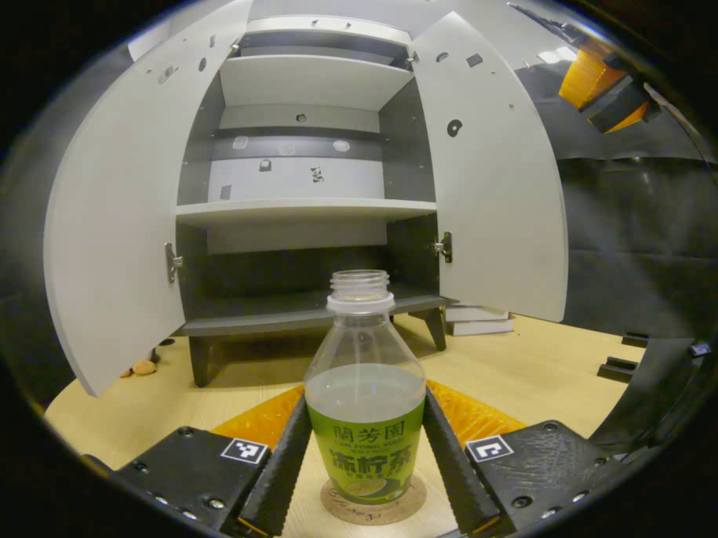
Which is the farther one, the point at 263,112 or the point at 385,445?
the point at 263,112

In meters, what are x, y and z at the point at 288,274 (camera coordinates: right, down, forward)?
(-0.172, 0.014, 0.594)

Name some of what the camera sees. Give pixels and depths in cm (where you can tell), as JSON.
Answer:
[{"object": "wooden table", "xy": [543, 374], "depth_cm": 31.5}, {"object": "cabinet", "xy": [304, 214]}, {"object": "round coaster", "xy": [372, 513]}, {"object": "bottle", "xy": [365, 395], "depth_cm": 9.3}]

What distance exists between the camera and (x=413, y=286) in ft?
1.758

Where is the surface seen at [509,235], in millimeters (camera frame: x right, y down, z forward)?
(202, -52, 292)

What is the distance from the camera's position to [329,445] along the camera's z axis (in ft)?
0.314

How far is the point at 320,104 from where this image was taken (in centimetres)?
59.5

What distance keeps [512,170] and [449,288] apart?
0.821 feet

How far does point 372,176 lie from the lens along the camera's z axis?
66.8cm

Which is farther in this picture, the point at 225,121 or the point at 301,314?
the point at 225,121

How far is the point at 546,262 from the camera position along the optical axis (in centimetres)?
24.2

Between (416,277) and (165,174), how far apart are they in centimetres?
50.3

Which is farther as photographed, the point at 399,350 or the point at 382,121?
the point at 382,121

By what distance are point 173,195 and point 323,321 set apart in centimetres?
31.8

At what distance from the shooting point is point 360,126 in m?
0.643

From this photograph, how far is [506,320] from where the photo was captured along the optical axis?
521 millimetres

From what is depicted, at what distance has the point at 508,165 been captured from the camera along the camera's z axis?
26.9 centimetres

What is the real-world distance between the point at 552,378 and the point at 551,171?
1.219 ft
